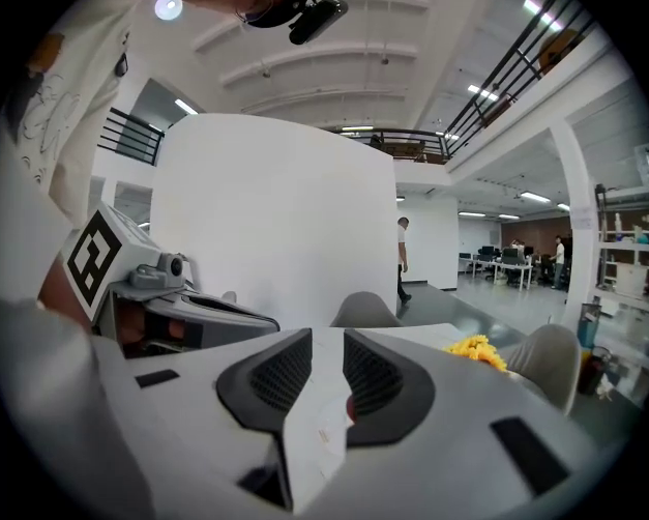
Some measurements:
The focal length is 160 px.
Could you check if pixel (x=353, y=143) is closer to the camera than 10 feet? (yes/no)
Yes
depth check: pixel (x=328, y=330) beyond pixel (x=337, y=121)? (yes/no)
No
What depth does the camera see pixel (x=464, y=193) at?
The distance between the lens and pixel (x=464, y=193) is 9.7 feet.
Would pixel (x=288, y=232) be more than 7 feet from the camera in this shot? (yes/no)
No
From where this photo was taken, how far away is pixel (x=229, y=269)?
Measured from the camera, pixel (x=229, y=269) is 5.4 feet away.
How long would a straight line from pixel (x=337, y=121) to pixel (x=328, y=330) be?
Measured point to point, pixel (x=337, y=121) and pixel (x=328, y=330) are 23.0 feet apart.
